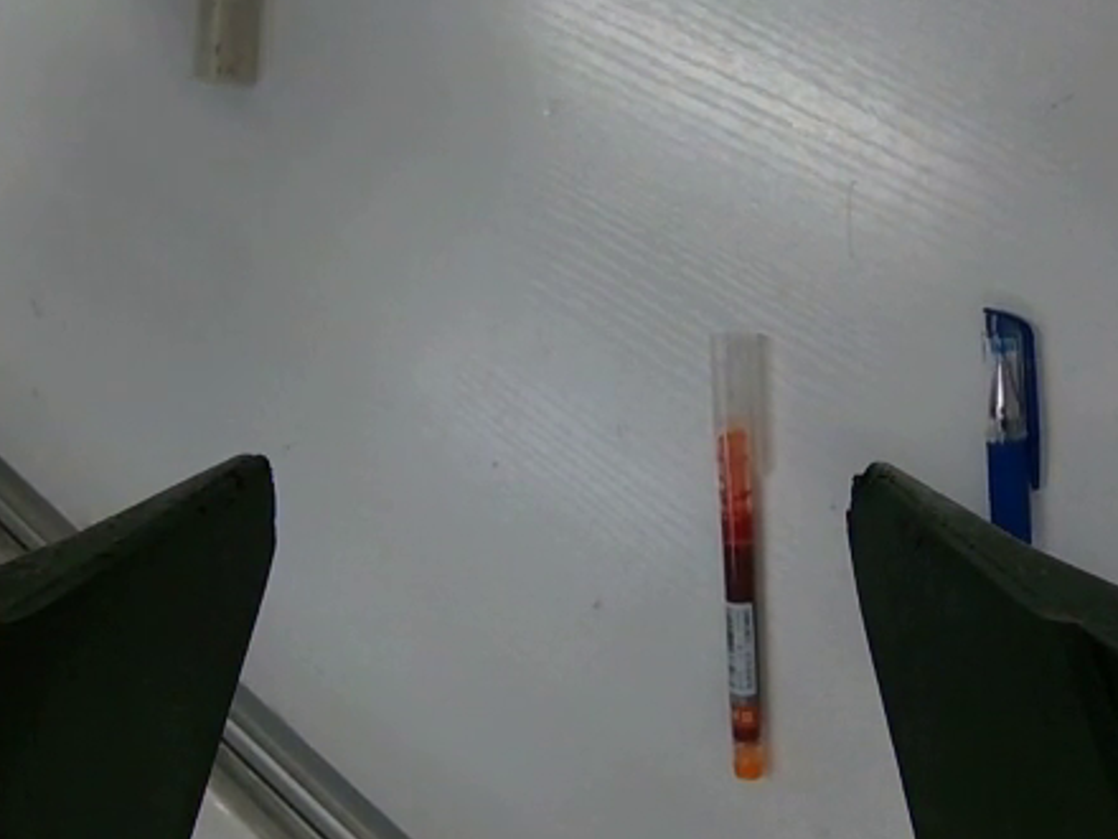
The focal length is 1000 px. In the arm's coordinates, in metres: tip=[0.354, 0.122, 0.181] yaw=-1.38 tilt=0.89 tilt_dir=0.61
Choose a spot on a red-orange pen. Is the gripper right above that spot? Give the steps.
Red-orange pen: at (735, 349)
Where the gripper would land: (833, 381)
Gap right in the picture ≈ -0.031 m
Gap up in the picture ≈ 0.009 m
Picture right, in the arm's axes = (cos(yaw), sin(yaw)) = (cos(-1.38), sin(-1.38)) = (0.190, -0.982)
Picture up, in the arm's axes = (-sin(yaw), cos(yaw)) = (0.982, 0.190)
Move = gap right × picture right + gap up × picture up = -0.031 × (0.190, -0.982) + 0.009 × (0.982, 0.190) = (0.003, 0.032) m
New position = tip + move = (0.354, 0.122) + (0.003, 0.032) = (0.357, 0.154) m
Length of the move = √(0.003² + 0.032²) = 0.032 m
Lined up (within 0.02 m)? 0.032 ≥ 0.02, so no
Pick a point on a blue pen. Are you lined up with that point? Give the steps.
Blue pen: at (1012, 347)
Where the gripper would land: (833, 381)
Gap right in the picture ≈ 0.049 m
Gap up in the picture ≈ 0.012 m
Picture right, in the arm's axes = (cos(yaw), sin(yaw)) = (cos(-1.38), sin(-1.38)) = (0.190, -0.982)
Picture up, in the arm's axes = (-sin(yaw), cos(yaw)) = (0.982, 0.190)
Move = gap right × picture right + gap up × picture up = 0.049 × (0.190, -0.982) + 0.012 × (0.982, 0.190) = (0.021, -0.046) m
New position = tip + move = (0.354, 0.122) + (0.021, -0.046) = (0.375, 0.076) m
Length of the move = √(0.021² + (-0.046)²) = 0.051 m
Lined up (within 0.02 m)? 0.051 ≥ 0.02, so no
